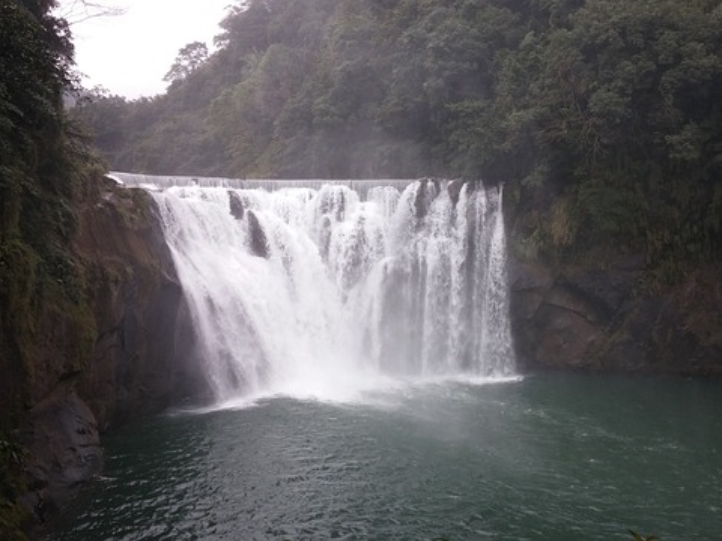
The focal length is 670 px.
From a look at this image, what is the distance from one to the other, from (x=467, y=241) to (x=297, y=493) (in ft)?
46.1

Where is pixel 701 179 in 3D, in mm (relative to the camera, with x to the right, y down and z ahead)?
(11692, -3124, 22309)

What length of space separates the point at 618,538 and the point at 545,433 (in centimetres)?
568

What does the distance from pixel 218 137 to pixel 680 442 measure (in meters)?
36.9

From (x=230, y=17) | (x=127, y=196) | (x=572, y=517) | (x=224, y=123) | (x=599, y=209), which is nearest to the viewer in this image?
(x=572, y=517)

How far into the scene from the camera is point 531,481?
1389cm

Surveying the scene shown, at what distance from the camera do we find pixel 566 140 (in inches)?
920

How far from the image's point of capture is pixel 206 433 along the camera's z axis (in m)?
17.0

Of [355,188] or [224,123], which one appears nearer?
[355,188]

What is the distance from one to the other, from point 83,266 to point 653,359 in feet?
62.1

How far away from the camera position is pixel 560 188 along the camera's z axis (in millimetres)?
24299

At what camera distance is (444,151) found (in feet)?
98.2

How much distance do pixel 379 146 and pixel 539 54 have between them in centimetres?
1027

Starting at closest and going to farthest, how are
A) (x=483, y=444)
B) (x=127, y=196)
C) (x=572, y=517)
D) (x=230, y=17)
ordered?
(x=572, y=517)
(x=483, y=444)
(x=127, y=196)
(x=230, y=17)

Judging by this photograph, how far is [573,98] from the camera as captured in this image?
23474mm

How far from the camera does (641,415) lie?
60.9 feet

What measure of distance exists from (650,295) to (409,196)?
9467 millimetres

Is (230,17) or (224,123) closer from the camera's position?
(224,123)

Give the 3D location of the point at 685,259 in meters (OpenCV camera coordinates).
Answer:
(11.40, -0.40, 22.89)

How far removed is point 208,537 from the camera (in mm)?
11679

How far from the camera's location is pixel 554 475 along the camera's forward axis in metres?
14.2

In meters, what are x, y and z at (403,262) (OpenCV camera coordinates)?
(1.63, -0.31, 25.06)

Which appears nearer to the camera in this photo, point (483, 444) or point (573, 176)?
point (483, 444)
